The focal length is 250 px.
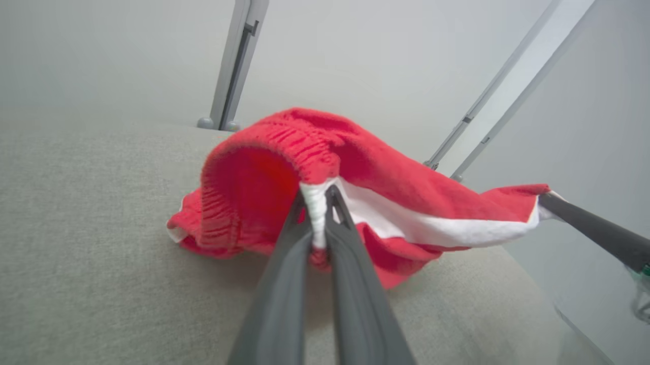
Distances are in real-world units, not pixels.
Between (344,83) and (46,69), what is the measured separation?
2.188 ft

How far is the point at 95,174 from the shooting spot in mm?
220

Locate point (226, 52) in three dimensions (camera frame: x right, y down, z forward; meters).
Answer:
(-0.220, -0.281, 0.565)

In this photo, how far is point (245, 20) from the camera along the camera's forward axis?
0.55 m

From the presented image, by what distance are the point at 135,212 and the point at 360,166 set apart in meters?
0.20

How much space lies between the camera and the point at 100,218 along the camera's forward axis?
19.1 cm

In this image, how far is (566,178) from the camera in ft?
2.77

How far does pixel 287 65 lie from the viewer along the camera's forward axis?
0.64 meters

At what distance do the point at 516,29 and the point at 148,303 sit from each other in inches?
51.94

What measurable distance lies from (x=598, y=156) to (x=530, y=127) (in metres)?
0.24

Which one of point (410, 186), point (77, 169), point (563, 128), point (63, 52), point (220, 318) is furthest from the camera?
point (563, 128)

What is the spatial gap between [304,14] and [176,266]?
60.6 centimetres

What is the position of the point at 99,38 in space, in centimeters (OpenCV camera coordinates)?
(-41.9, -25.7, 44.6)

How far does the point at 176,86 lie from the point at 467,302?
2.228 ft

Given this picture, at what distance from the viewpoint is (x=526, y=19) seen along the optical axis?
2.989 ft

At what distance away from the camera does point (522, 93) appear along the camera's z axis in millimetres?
984

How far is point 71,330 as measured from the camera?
0.436 feet

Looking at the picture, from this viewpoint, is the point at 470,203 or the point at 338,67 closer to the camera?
the point at 470,203

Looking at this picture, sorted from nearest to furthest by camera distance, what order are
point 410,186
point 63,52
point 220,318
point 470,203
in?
point 410,186 < point 470,203 < point 220,318 < point 63,52

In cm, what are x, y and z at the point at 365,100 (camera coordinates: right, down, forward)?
(14.2, -25.2, 83.0)

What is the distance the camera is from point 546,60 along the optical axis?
93.1 cm

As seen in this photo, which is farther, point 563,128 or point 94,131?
point 563,128

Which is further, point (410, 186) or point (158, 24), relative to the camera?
point (158, 24)
